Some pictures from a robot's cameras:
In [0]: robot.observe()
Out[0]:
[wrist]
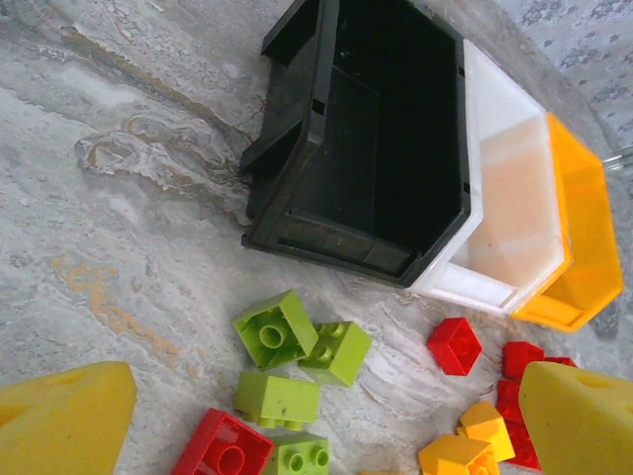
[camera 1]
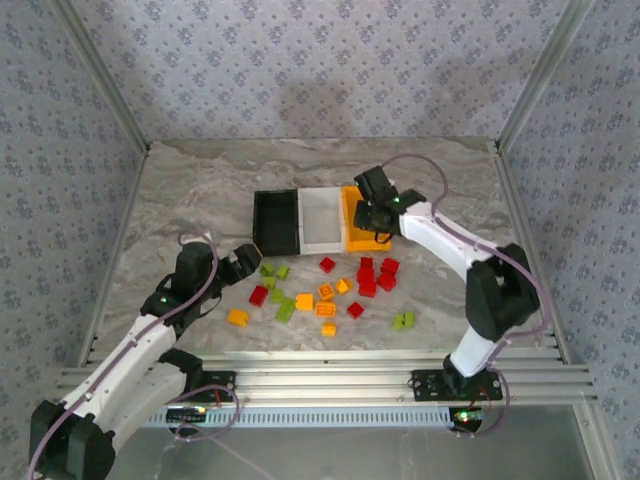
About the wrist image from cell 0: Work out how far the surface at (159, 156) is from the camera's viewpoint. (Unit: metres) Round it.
0.21 meters.

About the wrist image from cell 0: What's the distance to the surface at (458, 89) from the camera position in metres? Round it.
0.26 meters.

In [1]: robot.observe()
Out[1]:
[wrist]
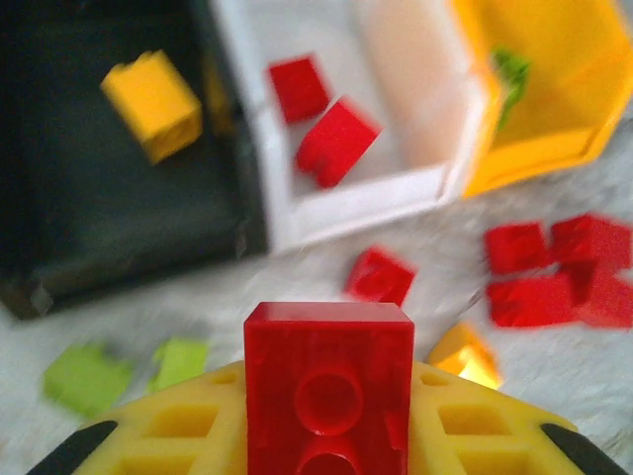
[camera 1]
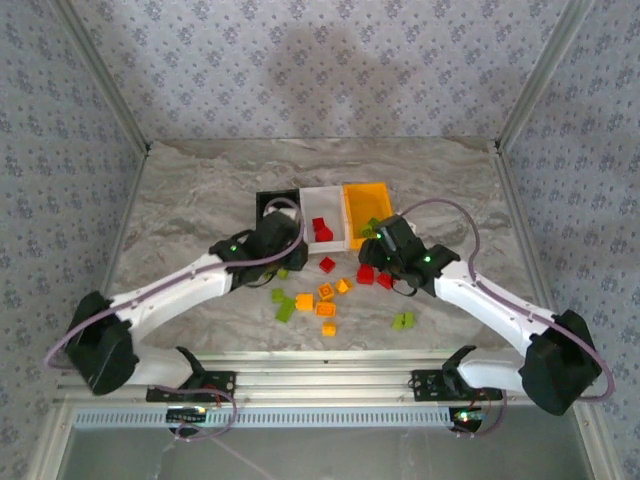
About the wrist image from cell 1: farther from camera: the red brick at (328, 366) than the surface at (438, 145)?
No.

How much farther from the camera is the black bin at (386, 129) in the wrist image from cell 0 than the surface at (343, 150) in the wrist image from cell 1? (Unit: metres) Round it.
0.09 meters.

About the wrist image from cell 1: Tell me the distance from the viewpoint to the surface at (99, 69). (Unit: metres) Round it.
0.23 meters.

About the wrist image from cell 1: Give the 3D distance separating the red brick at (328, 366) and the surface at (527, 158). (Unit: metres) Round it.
0.24 meters.

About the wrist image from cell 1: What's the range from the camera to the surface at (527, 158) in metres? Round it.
0.25 meters.

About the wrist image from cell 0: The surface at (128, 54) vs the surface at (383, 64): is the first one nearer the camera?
Yes.

